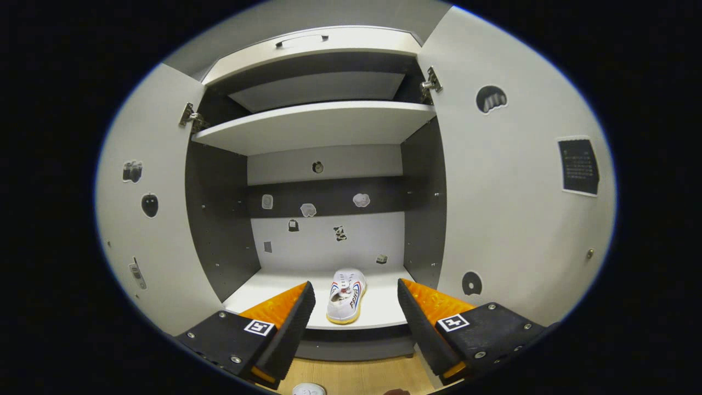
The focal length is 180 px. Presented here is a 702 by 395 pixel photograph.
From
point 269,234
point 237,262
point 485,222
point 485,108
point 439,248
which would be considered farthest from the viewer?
point 269,234

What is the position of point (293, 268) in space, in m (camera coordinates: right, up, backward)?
(-0.193, -0.246, -0.513)

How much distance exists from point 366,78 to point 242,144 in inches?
13.86

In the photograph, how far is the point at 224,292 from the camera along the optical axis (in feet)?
0.972

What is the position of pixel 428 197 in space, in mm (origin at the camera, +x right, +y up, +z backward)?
(152, 9, -328)

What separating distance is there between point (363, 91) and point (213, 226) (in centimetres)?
55.9

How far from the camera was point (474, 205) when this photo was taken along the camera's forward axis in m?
0.176

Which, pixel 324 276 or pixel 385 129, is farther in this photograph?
pixel 324 276

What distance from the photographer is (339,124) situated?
1.033 feet

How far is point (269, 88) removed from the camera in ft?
1.051

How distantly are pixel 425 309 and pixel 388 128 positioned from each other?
1.204 feet

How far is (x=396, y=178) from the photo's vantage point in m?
0.498

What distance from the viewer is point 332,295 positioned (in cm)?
31.7

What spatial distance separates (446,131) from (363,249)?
1.404ft

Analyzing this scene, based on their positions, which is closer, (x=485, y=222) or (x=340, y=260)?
(x=485, y=222)

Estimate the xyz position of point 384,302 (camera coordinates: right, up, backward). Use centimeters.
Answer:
(7.5, -26.9, -34.8)

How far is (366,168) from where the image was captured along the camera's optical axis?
1.627 feet

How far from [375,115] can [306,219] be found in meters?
0.369

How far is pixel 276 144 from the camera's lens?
1.324ft

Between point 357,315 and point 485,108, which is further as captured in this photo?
point 357,315

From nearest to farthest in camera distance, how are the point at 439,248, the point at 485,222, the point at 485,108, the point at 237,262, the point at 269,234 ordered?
the point at 485,108 < the point at 485,222 < the point at 439,248 < the point at 237,262 < the point at 269,234

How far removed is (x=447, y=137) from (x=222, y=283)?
0.574 meters

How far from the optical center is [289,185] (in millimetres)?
491
